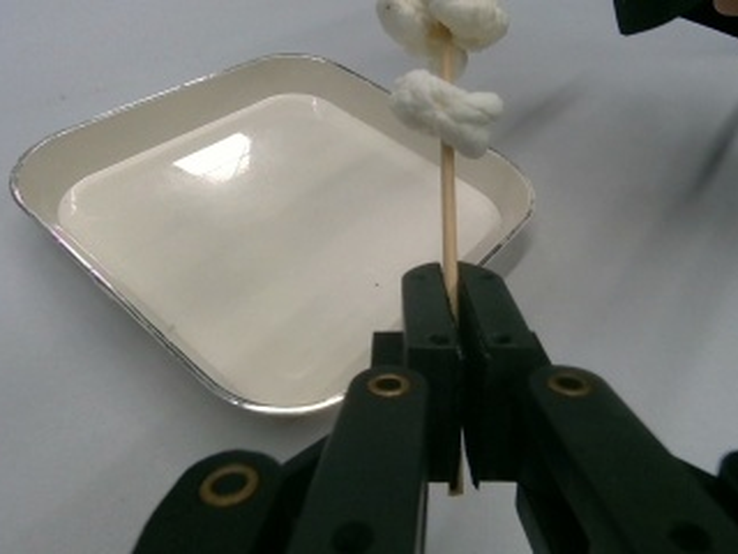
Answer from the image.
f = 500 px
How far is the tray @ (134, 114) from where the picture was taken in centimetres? ~20.3cm
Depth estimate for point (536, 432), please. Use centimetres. ~6.5cm
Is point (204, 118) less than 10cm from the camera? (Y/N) N
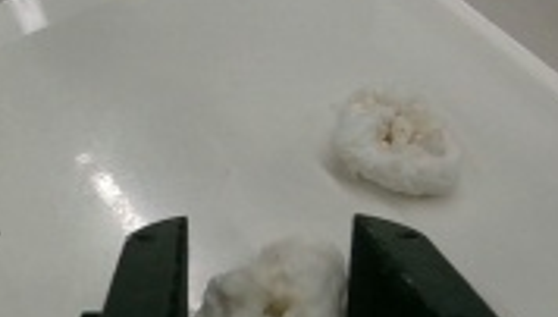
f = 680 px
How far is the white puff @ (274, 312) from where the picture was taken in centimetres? ~9.3cm
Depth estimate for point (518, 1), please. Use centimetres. ~15.5cm
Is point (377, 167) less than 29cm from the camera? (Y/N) Y
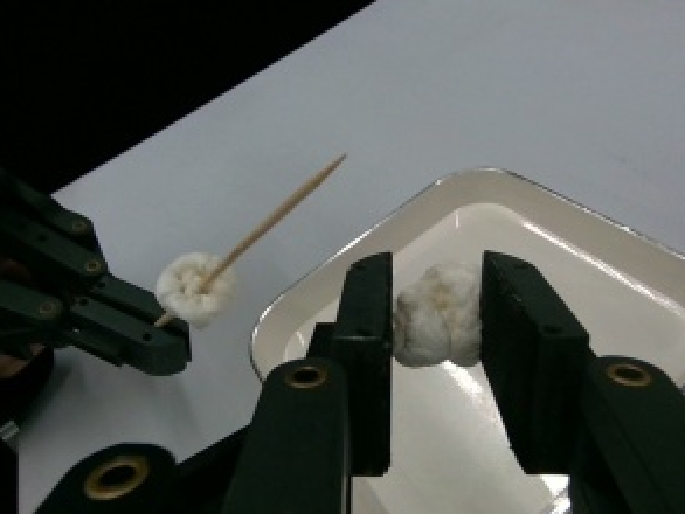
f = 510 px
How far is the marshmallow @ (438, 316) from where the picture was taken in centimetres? ~9.5cm
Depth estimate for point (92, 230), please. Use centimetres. ~20.2cm
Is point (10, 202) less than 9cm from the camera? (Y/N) N
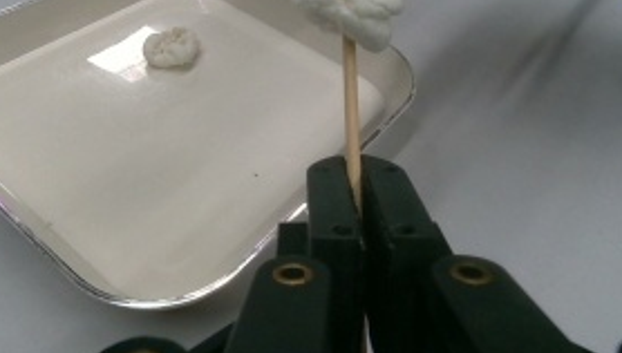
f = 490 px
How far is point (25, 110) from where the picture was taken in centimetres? ~17.9cm
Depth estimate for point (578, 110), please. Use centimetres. ~22.2cm
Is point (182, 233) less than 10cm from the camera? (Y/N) N
